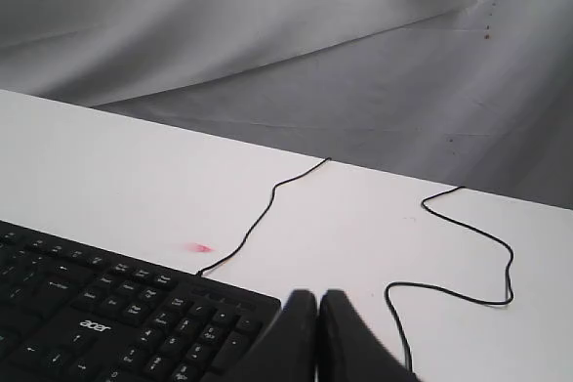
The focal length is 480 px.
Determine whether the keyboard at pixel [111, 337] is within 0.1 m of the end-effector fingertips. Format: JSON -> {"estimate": false}
